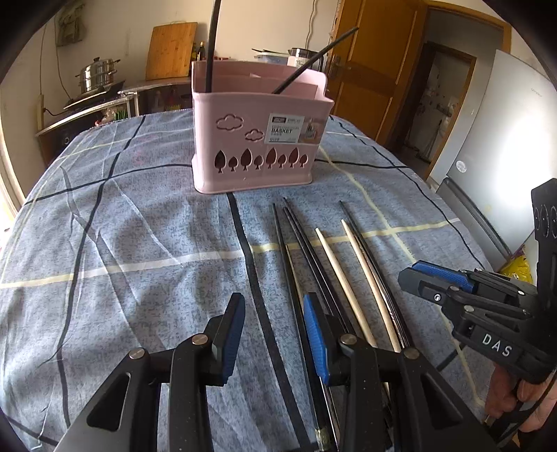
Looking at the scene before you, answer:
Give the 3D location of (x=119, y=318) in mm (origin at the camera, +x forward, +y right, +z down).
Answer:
(115, -111, 53)

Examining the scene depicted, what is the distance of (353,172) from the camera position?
0.984ft

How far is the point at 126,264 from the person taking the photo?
14.4cm

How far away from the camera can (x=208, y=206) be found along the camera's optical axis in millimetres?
203

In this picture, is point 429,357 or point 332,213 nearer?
point 429,357

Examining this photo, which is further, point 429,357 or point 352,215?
point 352,215

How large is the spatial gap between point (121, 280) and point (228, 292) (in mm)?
89

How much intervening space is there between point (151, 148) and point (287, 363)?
0.33m

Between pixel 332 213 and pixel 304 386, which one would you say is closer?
pixel 304 386

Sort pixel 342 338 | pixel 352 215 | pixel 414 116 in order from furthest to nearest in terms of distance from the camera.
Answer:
pixel 414 116, pixel 352 215, pixel 342 338

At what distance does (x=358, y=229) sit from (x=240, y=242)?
0.405 feet

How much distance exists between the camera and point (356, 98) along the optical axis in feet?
3.98

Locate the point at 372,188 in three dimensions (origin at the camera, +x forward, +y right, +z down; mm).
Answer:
(272, 135, -77)

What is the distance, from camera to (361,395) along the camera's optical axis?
4.8 centimetres

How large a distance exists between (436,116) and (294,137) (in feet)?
13.32

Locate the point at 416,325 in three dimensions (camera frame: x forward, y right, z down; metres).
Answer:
(0.149, 0.124, 0.073)

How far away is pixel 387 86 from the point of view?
115.3 centimetres

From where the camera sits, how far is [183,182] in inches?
8.87

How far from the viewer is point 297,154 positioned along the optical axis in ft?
0.75

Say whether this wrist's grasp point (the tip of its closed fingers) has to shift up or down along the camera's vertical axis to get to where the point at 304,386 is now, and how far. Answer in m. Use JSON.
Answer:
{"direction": "down", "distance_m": 0.056}

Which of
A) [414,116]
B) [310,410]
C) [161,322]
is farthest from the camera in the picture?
[414,116]

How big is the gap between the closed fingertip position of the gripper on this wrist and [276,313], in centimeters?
2.0

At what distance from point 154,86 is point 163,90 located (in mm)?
294

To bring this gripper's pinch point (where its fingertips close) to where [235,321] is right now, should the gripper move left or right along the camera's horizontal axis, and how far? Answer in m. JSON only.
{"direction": "left", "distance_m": 0.018}

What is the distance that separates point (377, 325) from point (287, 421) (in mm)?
100

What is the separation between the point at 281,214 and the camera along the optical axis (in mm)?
211

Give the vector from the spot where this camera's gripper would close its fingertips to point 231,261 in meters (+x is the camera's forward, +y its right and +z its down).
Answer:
(0.036, -0.035, -0.021)
